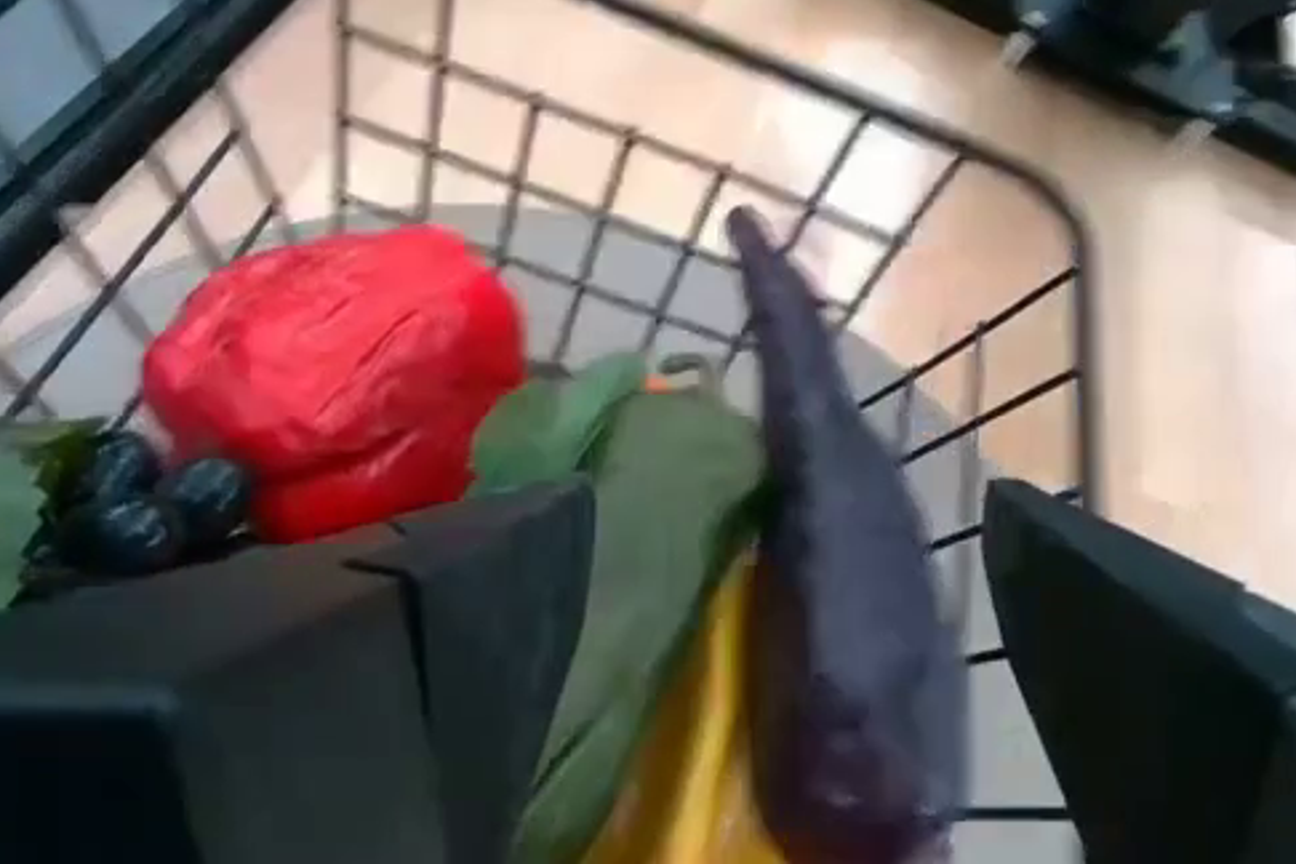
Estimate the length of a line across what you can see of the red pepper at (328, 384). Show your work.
True size: about 8.2 cm
Endpoints: (166, 426), (520, 335)
Apparent size = sqrt((520 - 166)^2 + (426 - 335)^2) = 366 px
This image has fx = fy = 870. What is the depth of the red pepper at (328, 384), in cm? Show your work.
Distance from the camera = focal length * true size / apparent size = 870 * 8.2 / 366 = 19.5 cm
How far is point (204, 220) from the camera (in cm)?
28.4
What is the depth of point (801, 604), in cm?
15.7
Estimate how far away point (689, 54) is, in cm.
39.3
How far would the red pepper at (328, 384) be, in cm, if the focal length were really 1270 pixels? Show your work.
Distance from the camera = focal length * true size / apparent size = 1270 * 8.2 / 366 = 28.5 cm
